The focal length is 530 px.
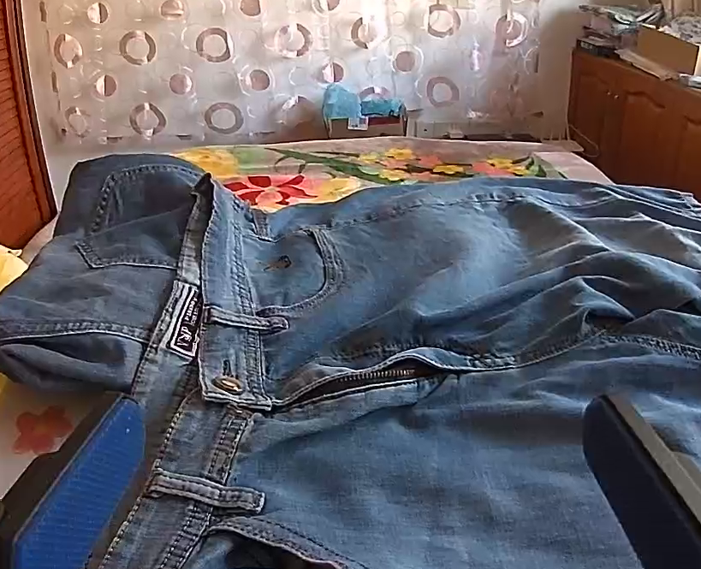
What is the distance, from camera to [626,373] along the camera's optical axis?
28.7cm

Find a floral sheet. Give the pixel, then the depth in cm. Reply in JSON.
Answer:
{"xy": [340, 174], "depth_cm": 129.3}

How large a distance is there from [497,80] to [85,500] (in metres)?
2.248

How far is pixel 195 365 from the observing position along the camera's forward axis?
301 millimetres

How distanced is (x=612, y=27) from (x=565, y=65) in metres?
0.326

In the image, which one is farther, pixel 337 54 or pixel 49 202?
pixel 337 54

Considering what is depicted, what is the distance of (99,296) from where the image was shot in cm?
30.9

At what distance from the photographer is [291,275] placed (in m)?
0.394

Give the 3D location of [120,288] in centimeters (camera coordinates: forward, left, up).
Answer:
(32.2, 15.0, -0.4)

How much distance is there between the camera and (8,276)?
0.564 metres

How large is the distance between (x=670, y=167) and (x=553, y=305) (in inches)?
63.55

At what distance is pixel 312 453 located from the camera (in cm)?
25.8

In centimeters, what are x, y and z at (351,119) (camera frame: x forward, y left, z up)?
(195.3, -0.2, 62.9)

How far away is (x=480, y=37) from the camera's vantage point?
1940 mm

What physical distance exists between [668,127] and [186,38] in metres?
1.818

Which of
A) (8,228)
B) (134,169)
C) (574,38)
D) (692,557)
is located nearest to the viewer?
(692,557)

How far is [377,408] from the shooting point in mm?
278

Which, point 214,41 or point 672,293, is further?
point 214,41
